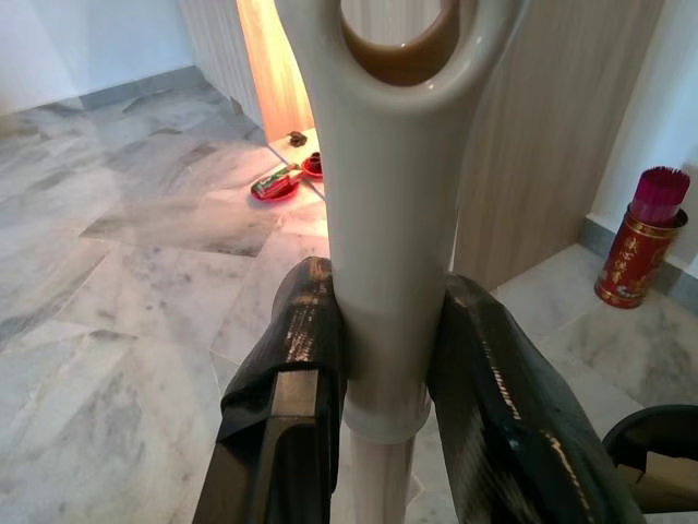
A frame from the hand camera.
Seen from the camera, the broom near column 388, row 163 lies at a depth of 6 centimeters.
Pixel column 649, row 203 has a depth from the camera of 83 centimeters.
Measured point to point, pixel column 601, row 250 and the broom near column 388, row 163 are 122 centimeters apart.
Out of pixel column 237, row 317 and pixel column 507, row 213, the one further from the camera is pixel column 237, row 317.
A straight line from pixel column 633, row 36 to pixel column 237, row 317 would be 101 centimeters long.
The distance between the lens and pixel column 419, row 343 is 8 centimeters.
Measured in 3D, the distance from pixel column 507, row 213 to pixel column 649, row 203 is 25 centimeters.
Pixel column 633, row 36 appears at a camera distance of 82 centimeters.
